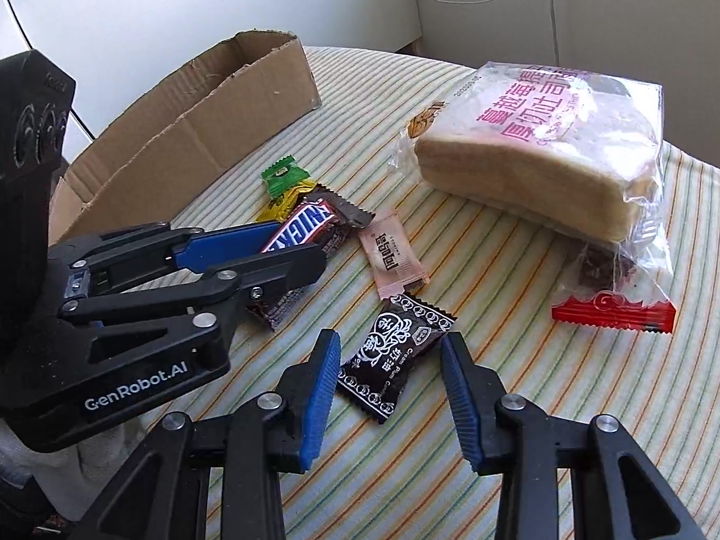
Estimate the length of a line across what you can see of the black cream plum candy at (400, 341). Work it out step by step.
Actual size ≈ 4.8 cm
Endpoints: (357, 403), (427, 303)
Size in the image = √((427 - 357)² + (403 - 303)²) = 122 px
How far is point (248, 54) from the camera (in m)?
0.283
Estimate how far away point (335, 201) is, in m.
0.157
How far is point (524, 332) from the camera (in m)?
0.119
